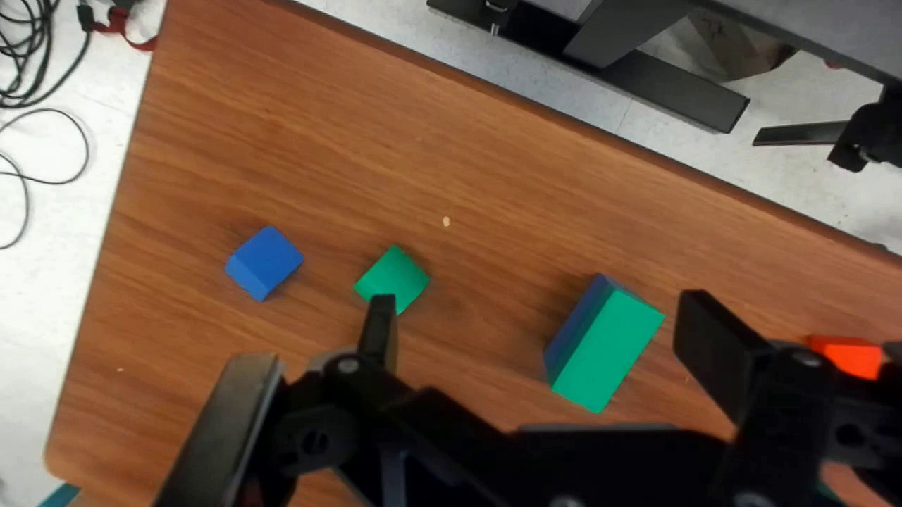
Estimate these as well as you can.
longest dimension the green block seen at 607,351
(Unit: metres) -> 0.066 m
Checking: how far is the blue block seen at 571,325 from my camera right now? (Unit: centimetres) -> 29.5 cm
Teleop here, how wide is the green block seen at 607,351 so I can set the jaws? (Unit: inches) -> 1.8 in
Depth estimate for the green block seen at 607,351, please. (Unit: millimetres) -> 271 mm
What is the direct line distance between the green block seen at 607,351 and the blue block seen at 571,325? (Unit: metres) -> 0.030 m
